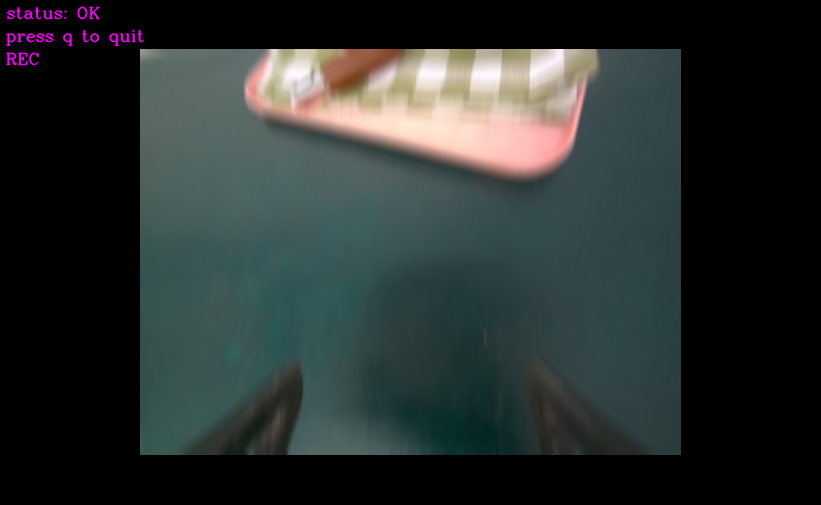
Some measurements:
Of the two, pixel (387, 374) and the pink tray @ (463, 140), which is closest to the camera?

Pixel (387, 374).

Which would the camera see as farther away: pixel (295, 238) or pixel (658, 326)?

Pixel (295, 238).

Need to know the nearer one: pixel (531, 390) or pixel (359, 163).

Pixel (531, 390).

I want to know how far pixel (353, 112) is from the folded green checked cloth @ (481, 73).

About 12.5 centimetres.

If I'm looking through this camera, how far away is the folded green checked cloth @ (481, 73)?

About 20.7 centimetres.

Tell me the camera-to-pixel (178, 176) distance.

About 22.9 centimetres.

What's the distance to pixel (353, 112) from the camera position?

About 21.8 centimetres.

